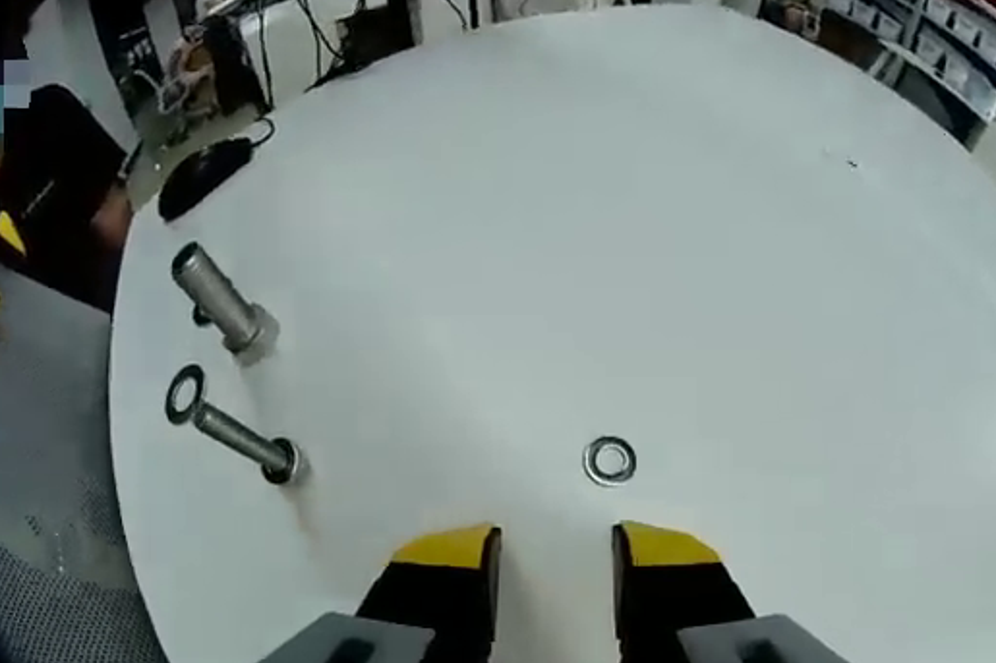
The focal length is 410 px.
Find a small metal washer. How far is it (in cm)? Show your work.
Pixel: (604, 445)
Edge pixels: (609, 437), (609, 486)
Apparent span = 486 - 437 = 49 px
True span ≈ 1.8 cm
Distance = focal length · true span / apparent span = 410 · 1.8 / 49 = 15.1 cm
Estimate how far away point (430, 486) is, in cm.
14.0
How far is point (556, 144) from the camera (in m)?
0.250
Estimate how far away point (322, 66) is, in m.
1.361
